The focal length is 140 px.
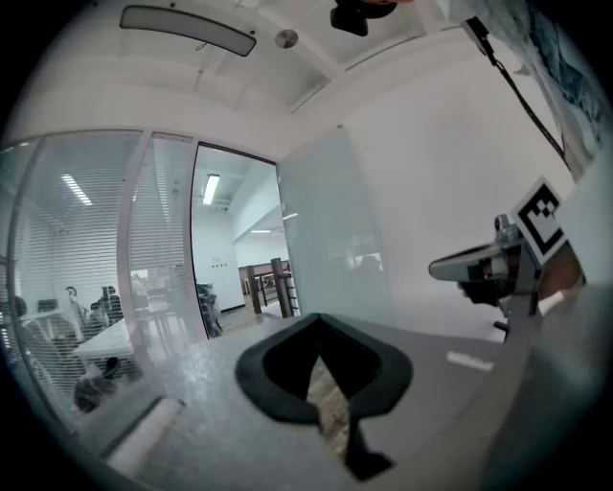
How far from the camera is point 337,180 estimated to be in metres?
1.071

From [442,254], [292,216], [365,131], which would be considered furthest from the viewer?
[292,216]

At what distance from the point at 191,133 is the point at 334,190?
1269 mm

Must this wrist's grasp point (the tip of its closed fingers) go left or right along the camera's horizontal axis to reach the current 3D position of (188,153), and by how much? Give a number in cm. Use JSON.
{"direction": "left", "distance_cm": 93.7}

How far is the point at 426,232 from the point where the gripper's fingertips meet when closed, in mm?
957

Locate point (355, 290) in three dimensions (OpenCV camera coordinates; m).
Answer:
(0.341, 0.368, 1.006)

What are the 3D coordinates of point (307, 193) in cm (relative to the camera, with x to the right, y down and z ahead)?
(-1.3, -40.9, 122.2)

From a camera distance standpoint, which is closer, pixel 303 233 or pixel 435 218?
pixel 435 218

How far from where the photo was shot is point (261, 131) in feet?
4.422

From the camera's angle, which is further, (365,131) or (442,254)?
(365,131)

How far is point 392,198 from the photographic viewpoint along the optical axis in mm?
860

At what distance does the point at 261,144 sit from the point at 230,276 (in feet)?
12.509

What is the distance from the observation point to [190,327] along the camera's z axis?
2.118 ft

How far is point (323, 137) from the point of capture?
1131 mm

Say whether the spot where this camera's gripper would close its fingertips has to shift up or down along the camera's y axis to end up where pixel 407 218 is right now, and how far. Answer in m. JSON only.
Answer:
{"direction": "up", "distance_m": 0.193}

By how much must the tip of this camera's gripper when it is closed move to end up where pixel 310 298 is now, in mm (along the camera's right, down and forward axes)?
(4, 461, 1106)

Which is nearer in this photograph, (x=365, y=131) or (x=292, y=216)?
(x=365, y=131)

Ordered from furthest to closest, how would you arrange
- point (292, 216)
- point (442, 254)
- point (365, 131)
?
point (292, 216), point (365, 131), point (442, 254)

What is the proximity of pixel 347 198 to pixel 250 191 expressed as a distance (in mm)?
2577

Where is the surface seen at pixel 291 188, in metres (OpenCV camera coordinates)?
(-0.169, -0.491, 1.321)

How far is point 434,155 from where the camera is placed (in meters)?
0.664

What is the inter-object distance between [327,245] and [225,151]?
1215mm

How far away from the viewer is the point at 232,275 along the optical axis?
12.999 ft

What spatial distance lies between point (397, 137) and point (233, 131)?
4.604ft

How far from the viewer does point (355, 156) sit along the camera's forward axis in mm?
983

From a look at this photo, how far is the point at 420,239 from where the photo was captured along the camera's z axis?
766 millimetres

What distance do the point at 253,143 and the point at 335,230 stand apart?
46.95 inches
